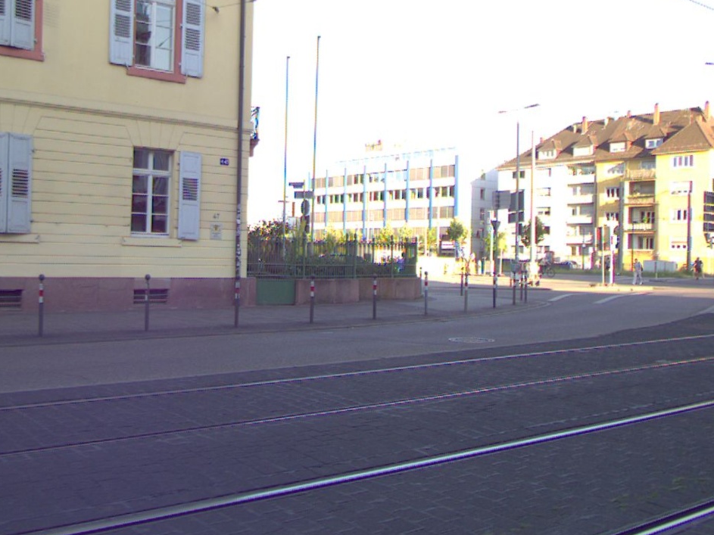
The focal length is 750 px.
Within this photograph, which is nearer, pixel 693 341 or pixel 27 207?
pixel 693 341

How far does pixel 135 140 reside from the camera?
16646 mm

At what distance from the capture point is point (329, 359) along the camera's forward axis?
9.56 metres

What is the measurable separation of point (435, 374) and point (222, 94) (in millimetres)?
11403

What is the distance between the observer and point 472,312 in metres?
18.6

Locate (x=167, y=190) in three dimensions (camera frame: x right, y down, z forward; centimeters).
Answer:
(-452, -177, 1734)

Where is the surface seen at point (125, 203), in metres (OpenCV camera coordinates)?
(-5.30, -1.43, 16.47)

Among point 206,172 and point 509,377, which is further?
point 206,172

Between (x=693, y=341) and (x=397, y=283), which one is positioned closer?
(x=693, y=341)

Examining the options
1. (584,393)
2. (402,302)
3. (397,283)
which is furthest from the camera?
(397,283)

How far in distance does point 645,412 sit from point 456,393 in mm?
1638

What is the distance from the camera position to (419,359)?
10157mm

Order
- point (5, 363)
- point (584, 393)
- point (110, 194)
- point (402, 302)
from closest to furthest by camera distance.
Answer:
point (584, 393), point (5, 363), point (110, 194), point (402, 302)

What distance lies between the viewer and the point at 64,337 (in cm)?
1142

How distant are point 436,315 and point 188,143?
703 centimetres

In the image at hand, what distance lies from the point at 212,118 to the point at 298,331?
6845mm

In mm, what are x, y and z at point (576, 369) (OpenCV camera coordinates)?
(2569, 1176, 9688)

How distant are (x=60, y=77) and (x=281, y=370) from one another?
1008 centimetres

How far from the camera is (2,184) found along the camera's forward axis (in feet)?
47.2

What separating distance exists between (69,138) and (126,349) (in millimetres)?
7091

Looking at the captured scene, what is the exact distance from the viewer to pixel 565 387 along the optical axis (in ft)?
27.2

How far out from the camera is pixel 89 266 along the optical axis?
15.9 m

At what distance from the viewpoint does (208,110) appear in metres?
17.8
